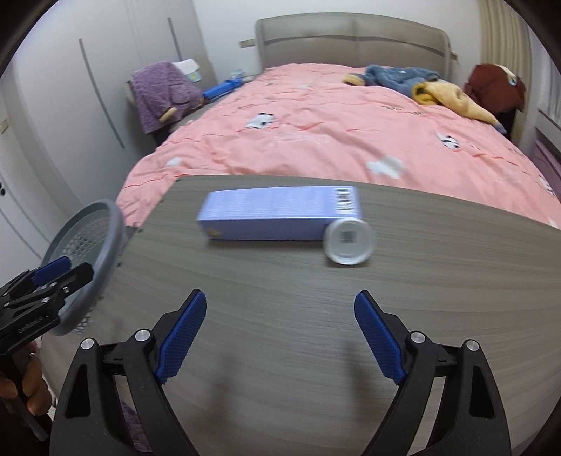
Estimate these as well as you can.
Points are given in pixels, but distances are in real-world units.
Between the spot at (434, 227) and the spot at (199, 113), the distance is 55.8 in.
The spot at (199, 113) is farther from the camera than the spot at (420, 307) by 39.9 in.
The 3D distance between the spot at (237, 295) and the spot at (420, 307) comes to 6.1 in.
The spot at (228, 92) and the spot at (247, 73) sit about 30.2 in from each other.
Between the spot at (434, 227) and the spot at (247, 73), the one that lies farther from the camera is the spot at (247, 73).
